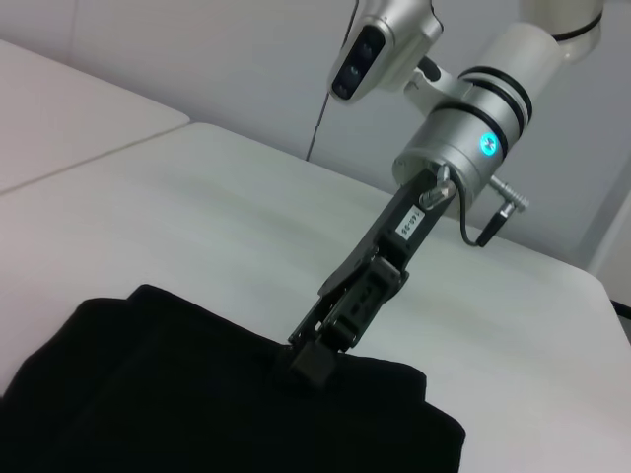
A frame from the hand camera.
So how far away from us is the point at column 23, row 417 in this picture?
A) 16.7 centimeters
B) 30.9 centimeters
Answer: B) 30.9 centimeters
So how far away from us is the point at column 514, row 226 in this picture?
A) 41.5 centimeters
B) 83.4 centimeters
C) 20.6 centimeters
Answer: B) 83.4 centimeters
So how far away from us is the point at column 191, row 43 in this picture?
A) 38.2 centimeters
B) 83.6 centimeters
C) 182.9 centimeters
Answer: B) 83.6 centimeters
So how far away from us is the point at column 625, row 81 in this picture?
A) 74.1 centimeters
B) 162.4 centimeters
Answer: A) 74.1 centimeters
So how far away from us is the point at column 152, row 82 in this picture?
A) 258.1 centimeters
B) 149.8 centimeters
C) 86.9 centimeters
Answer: C) 86.9 centimeters
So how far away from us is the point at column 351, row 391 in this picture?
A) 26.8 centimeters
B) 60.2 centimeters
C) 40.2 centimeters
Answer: C) 40.2 centimeters
